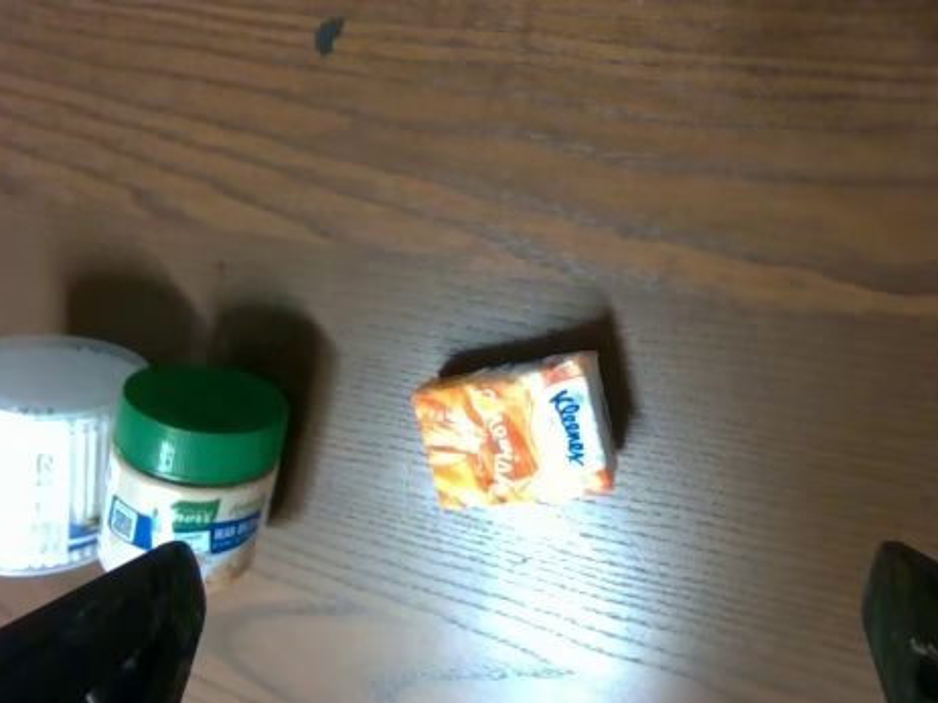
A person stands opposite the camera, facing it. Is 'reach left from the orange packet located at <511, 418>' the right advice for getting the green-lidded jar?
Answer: no
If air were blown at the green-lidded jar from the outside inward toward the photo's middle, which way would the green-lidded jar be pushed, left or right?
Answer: right
